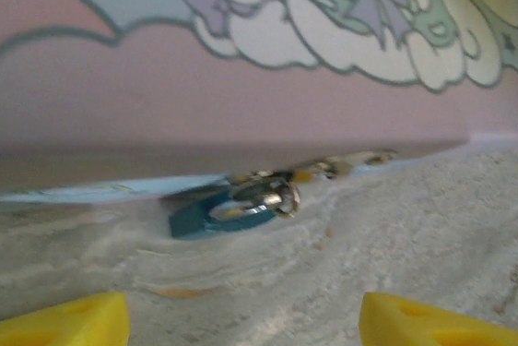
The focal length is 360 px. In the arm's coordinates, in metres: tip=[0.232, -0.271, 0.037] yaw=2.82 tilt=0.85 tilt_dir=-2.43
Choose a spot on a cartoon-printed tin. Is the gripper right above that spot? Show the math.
Cartoon-printed tin: at (216, 75)
Where the gripper would land: (206, 306)
Error right in the image ≈ -0.034 m (as if seen from straight overhead; perspective puts the point's pixel right of the landing spot)
Error up in the image ≈ 0.032 m
Image right, in the arm's axes = (cos(yaw), sin(yaw)) = (cos(2.82), sin(2.82)) = (-0.949, 0.316)
Image up, in the arm's axes = (-sin(yaw), cos(yaw)) = (-0.316, -0.949)
Move = error right × image right + error up × image up = -0.034 × (-0.949, 0.316) + 0.032 × (-0.316, -0.949) = (0.022, -0.041) m
Goal = tip + move = (0.232, -0.271) + (0.022, -0.041) = (0.254, -0.312) m
Distance to move = √(0.022² + (-0.041)²) = 0.047 m
Lined up (within 0.02 m)? 0.047 ≥ 0.02, so no
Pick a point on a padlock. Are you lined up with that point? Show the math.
Padlock: at (216, 217)
Where the gripper would land: (206, 306)
Error right in the image ≈ -0.007 m (as if seen from straight overhead; perspective puts the point's pixel right of the landing spot)
Error up in the image ≈ 0.025 m
Image right, in the arm's axes = (cos(yaw), sin(yaw)) = (cos(2.82), sin(2.82)) = (-0.949, 0.316)
Image up, in the arm's axes = (-sin(yaw), cos(yaw)) = (-0.316, -0.949)
Move = error right × image right + error up × image up = -0.007 × (-0.949, 0.316) + 0.025 × (-0.316, -0.949) = (-0.001, -0.026) m
Goal = tip + move = (0.232, -0.271) + (-0.001, -0.026) = (0.231, -0.297) m
Distance to move = √((-0.001)² + (-0.026)²) = 0.026 m
Lined up (within 0.02 m)? 0.026 ≥ 0.02, so no
